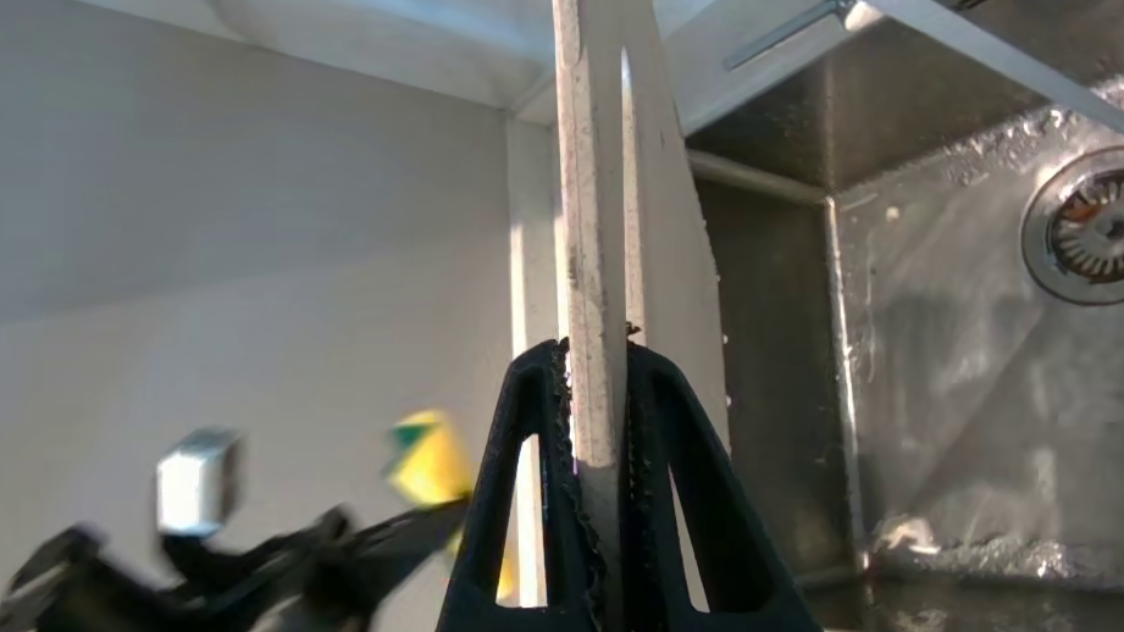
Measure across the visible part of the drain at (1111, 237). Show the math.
Real span ~ 11.4 cm
Edge pixels: (1111, 149), (1111, 303)
Span in pixels = 303 - 149 = 154 px
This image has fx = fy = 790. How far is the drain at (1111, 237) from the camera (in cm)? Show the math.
Distance = focal length * real span / span in pixels = 790 * 11.4 / 154 = 58.5 cm
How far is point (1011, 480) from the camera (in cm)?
62.0
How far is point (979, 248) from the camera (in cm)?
65.2
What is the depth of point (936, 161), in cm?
68.5
